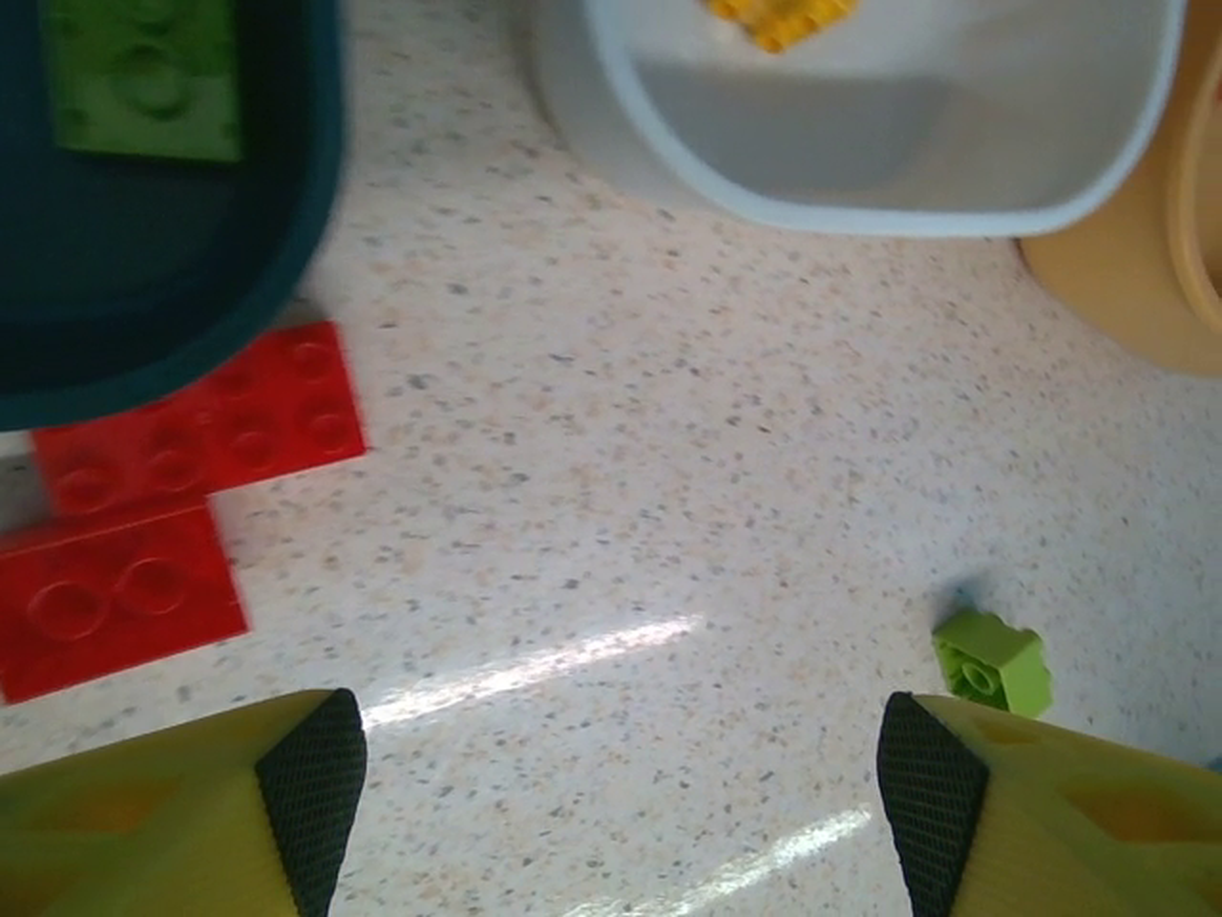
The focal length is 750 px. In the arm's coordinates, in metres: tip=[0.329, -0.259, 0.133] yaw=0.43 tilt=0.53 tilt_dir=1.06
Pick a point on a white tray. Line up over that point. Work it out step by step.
White tray: pixel (860, 153)
Spot straight below the gripper: (433, 517)
Offset right in the image ≈ 0.134 m
Offset up in the image ≈ 0.103 m
Image right, in the arm's axes = (cos(yaw), sin(yaw)) = (cos(0.43), sin(0.43)) = (0.909, 0.417)
Image up, in the arm's axes = (-sin(yaw), cos(yaw)) = (-0.417, 0.909)
Move = offset right * image right + offset up * image up = 0.134 * (0.909, 0.417) + 0.103 * (-0.417, 0.909) = (0.079, 0.150) m
Goal = tip + move = (0.329, -0.259) + (0.079, 0.150) = (0.408, -0.109) m
Length of the move = sqrt(0.079^2 + 0.150^2) = 0.170 m
Already lined up (within 0.02 m)? 0.170 >= 0.02, so no
